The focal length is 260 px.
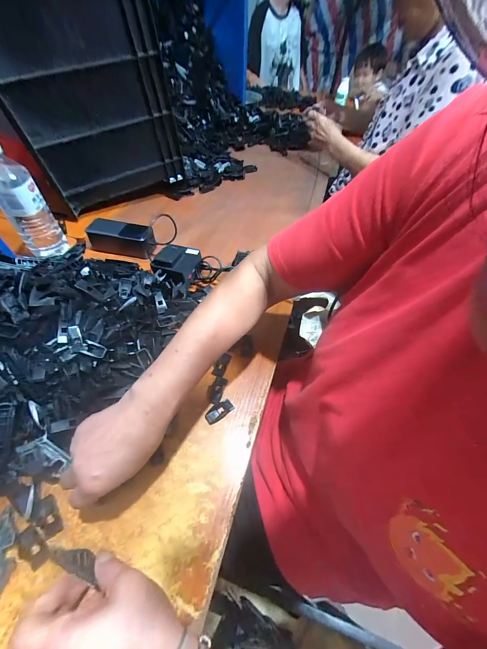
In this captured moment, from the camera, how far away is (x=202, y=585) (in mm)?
268

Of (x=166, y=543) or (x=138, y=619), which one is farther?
(x=166, y=543)

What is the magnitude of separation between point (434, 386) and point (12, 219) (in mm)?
679

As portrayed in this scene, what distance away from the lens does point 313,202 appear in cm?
79.2

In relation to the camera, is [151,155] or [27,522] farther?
[151,155]

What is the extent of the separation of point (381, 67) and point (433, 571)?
2.599 m

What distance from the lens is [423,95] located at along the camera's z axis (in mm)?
647

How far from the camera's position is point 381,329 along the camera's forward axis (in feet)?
0.762

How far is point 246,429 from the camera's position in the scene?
0.363m

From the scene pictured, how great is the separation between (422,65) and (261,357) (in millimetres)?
880

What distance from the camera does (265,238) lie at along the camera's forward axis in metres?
0.706

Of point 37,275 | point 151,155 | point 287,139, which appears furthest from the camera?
point 287,139

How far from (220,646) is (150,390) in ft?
2.470

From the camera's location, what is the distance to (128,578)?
8.85 inches

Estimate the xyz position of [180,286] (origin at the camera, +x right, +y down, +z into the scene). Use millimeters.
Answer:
(-116, -69, 473)

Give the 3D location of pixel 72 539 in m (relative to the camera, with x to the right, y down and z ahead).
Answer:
(-0.190, 0.239, 0.285)

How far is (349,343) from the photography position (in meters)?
0.262

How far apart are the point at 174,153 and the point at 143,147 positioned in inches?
3.30

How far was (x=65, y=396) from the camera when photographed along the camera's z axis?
0.339 m

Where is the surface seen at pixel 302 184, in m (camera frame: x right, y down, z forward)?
(0.198, -0.471, 0.868)

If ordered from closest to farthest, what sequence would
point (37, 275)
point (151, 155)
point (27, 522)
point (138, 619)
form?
point (138, 619) < point (27, 522) < point (37, 275) < point (151, 155)

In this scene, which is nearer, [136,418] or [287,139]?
[136,418]

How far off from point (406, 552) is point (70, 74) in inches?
34.70
